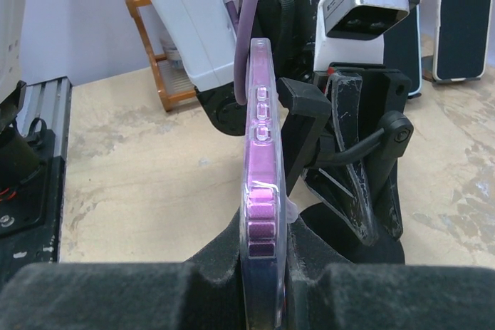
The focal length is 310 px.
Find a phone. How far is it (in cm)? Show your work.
Location: (464, 16)
Opposite edges: (435, 38), (487, 42)
Apparent span = sqrt((487 - 435)^2 + (42 - 38)^2) = 52 px
True span: about 7.8 cm
Distance = focal length * true span / apparent span = 310 * 7.8 / 52 = 46.5 cm
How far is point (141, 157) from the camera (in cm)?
43.6
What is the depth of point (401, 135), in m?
0.205
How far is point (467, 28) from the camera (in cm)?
46.1
